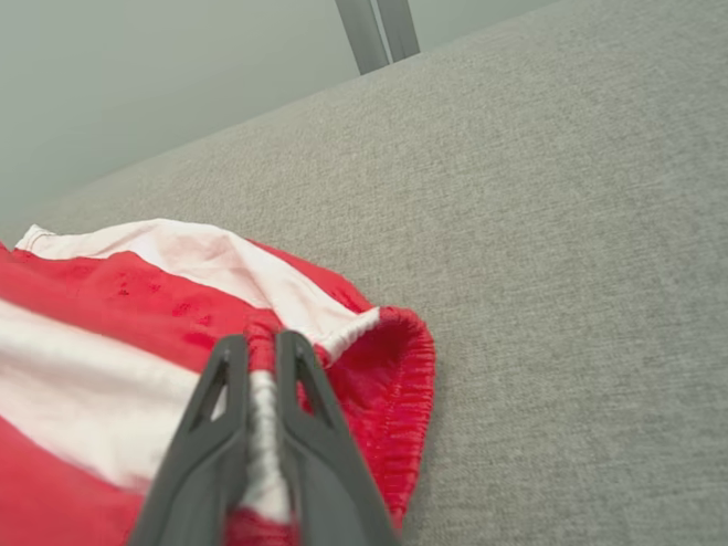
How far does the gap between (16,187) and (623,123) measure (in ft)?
2.748

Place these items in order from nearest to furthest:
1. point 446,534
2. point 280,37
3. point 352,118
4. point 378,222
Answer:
1. point 446,534
2. point 378,222
3. point 352,118
4. point 280,37

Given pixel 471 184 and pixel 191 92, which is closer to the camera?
pixel 471 184

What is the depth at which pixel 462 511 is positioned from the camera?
0.153 metres

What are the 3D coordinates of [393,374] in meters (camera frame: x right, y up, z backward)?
(0.009, -0.032, -0.174)

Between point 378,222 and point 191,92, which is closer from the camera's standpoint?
point 378,222

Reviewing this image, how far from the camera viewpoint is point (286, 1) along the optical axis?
63.8 centimetres

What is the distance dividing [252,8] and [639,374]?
2.014ft

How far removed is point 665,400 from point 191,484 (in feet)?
0.452

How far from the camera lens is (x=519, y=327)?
7.44 inches

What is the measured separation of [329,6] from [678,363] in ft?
1.945

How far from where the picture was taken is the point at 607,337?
0.587 ft

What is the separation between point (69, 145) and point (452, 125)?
656 millimetres

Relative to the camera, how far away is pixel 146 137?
736 millimetres

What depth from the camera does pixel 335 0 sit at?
0.643 meters

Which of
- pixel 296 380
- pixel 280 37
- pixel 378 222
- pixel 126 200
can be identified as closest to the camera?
pixel 296 380

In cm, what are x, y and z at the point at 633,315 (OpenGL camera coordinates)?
(7.9, -1.3, -18.2)

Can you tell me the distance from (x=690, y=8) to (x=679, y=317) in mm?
205

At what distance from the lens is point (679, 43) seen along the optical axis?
11.11 inches

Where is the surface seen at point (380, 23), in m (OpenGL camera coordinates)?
(0.017, 0.287, -0.665)

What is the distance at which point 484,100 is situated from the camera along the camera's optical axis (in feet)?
0.985

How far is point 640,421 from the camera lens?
15.9 cm

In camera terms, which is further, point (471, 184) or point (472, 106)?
point (472, 106)
